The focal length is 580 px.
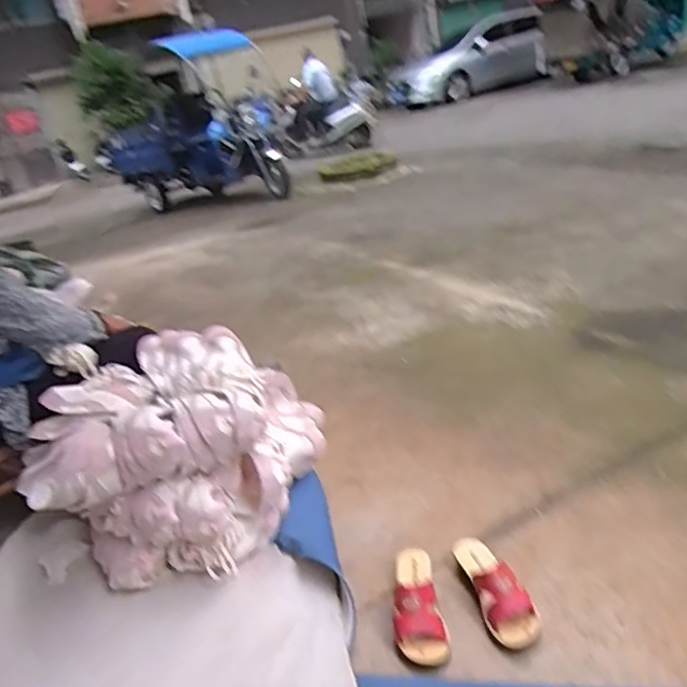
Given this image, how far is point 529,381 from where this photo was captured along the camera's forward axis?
164.4cm

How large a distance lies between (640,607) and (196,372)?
961mm

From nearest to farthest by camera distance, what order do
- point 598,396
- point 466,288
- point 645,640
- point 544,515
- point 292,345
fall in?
point 645,640 < point 544,515 < point 598,396 < point 292,345 < point 466,288

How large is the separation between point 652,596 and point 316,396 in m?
1.09

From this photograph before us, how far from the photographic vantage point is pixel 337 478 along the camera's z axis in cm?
143.7

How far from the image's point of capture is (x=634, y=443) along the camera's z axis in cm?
139.3

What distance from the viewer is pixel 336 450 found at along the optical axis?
1.55 meters

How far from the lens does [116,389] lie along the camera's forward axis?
1.22m

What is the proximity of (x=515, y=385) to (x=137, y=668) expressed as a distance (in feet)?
3.74

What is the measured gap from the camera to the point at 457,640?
974 mm

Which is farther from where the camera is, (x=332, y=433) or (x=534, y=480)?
(x=332, y=433)

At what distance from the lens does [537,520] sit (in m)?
1.20

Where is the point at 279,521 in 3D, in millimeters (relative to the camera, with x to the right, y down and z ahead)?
(-132, 366, 1195)

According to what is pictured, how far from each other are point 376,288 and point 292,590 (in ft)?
5.31

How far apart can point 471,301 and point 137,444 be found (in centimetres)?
165.5

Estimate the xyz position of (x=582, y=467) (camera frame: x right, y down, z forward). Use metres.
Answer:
(0.554, 0.286, 1.345)

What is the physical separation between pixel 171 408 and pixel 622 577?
89.3 centimetres

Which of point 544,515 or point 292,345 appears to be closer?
point 544,515

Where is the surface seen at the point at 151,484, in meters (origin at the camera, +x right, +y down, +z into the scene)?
(-0.363, 0.266, 1.099)

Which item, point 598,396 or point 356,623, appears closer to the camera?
point 356,623

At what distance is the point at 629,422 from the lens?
1461mm

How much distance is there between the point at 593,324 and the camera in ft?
6.60

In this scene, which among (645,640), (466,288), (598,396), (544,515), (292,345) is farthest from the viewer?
(466,288)
